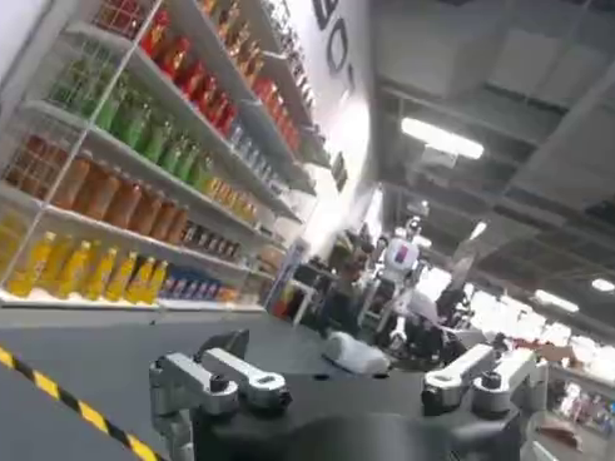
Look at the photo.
Question: how far is it the surface at column 108, row 252 to the surface at column 108, row 212
Report lengths in cm. No need to be exact. Say it as you would aloud.
Answer: eighteen centimetres

Question: Next, the distance between the surface at column 50, row 398 and the surface at column 41, row 330. Report lengths in cm. No need to be exact. Say it as you would aloud.
Answer: fifty-two centimetres

Question: How far does the surface at column 108, row 252 lie from the point of view of this shot? Report lengths in cm. No need to be exact. Say it as you would aloud.
Answer: one hundred eighty-six centimetres

Question: Tell me which of the surface at column 50, row 333 and the surface at column 50, row 398 is more distant from the lens.
Answer: the surface at column 50, row 333

Question: Estimate the real-world distance between the surface at column 273, row 145 and the surface at column 174, row 238. Report lengths in cm. No need to be exact. Say it as you would aloud.
Answer: one hundred fourteen centimetres

Question: Give me the range from the camera to the surface at column 41, row 330. Report lengths in cm. No need to be exact. Say it as you would aloud.
Answer: one hundred fifty-six centimetres

Question: How far does the camera sit from the surface at column 108, row 212? Report lengths in cm. No need to be exact. Say it as you would aloud.
Answer: one hundred eighty-five centimetres

Question: Camera distance of the surface at column 174, row 238? Report lengths in cm. No need to be exact. Say it as you would aloud.
Answer: two hundred thirty-eight centimetres

